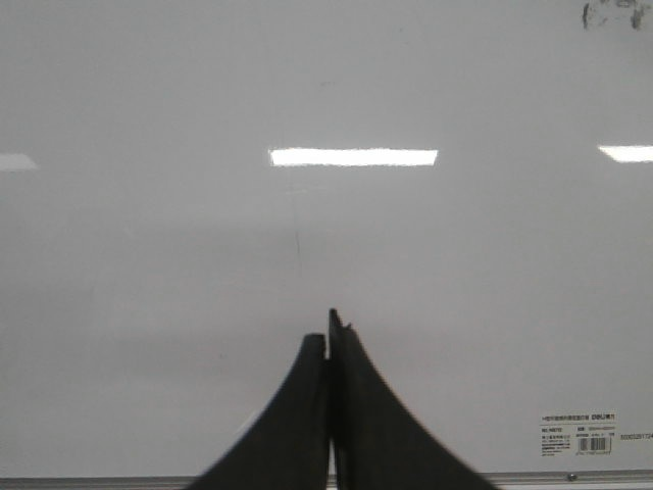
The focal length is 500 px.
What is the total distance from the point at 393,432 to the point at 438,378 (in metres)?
0.26

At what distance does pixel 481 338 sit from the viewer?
318 millimetres

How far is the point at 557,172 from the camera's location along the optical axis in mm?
309

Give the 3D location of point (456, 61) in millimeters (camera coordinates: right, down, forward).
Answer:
(80, -102, 302)

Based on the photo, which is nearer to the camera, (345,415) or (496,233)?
(345,415)

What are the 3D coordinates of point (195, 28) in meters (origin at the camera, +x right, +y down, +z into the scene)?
(-0.075, -0.120, 0.297)

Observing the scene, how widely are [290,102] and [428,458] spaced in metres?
0.26

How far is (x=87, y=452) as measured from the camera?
32.6 centimetres

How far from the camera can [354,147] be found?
0.30 meters

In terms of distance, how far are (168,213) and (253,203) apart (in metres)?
0.05

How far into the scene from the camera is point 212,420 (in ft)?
1.06

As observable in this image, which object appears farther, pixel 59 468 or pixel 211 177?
pixel 59 468

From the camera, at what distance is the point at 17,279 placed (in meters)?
0.31

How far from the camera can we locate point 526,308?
0.32 meters

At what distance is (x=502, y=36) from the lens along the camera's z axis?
11.85 inches

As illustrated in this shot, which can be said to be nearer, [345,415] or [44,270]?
[345,415]

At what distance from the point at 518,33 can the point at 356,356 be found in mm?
271
